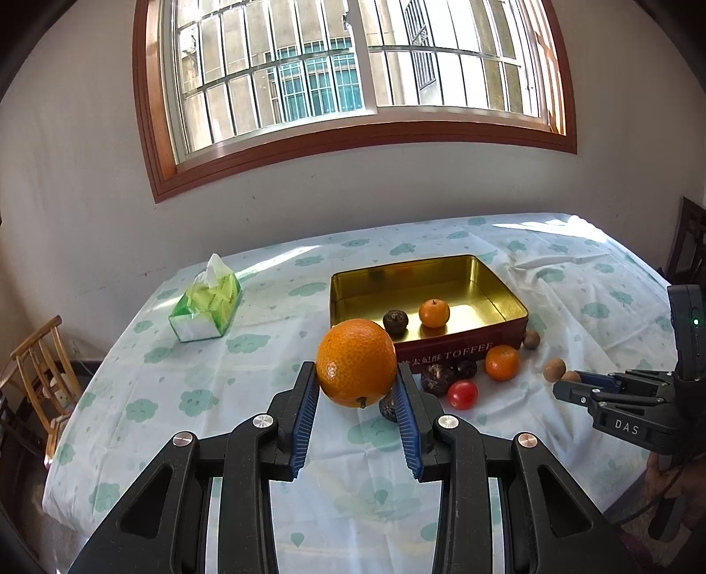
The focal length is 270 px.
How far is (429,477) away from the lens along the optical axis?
0.065 m

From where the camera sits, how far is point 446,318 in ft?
1.116

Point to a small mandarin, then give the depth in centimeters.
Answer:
(434, 312), 33.9 centimeters

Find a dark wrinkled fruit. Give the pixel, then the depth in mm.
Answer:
(394, 322), 348 mm

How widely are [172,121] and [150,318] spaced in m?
0.743

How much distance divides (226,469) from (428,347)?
9.64 inches

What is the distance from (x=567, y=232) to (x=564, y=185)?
345mm

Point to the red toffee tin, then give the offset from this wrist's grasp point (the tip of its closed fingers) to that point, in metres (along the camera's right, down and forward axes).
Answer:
(485, 282), offset (0.202, -0.060, 0.255)

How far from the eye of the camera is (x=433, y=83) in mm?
747

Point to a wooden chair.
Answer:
(39, 371)

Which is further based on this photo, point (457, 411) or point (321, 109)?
point (321, 109)

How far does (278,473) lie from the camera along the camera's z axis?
64mm

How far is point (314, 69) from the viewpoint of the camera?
0.708 meters

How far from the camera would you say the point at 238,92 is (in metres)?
0.728

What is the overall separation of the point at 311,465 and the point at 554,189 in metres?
1.095

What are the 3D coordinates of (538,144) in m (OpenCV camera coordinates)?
(0.628, -0.530, 0.661)

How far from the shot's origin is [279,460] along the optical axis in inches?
2.57

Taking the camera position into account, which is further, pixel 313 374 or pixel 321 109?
pixel 321 109

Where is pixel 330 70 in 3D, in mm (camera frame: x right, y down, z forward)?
(-87, -819, 714)

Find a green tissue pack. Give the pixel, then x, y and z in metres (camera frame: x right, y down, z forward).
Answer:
(207, 304), at (-0.237, 0.008, 0.390)

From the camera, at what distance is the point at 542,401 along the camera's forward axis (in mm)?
222

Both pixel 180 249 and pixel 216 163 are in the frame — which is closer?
pixel 216 163
